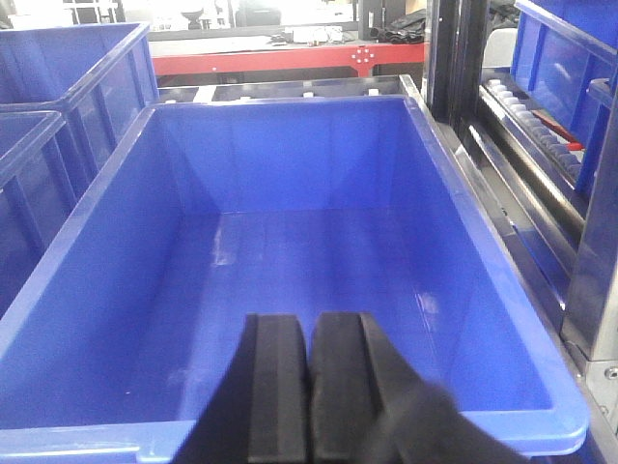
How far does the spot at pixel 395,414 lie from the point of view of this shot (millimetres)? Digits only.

76

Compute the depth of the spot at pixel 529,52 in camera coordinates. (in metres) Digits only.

1.01

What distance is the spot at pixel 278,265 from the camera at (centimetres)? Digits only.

62

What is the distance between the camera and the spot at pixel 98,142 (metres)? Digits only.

0.76

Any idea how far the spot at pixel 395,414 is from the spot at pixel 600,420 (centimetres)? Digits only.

40

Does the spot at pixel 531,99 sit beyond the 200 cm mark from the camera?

No.

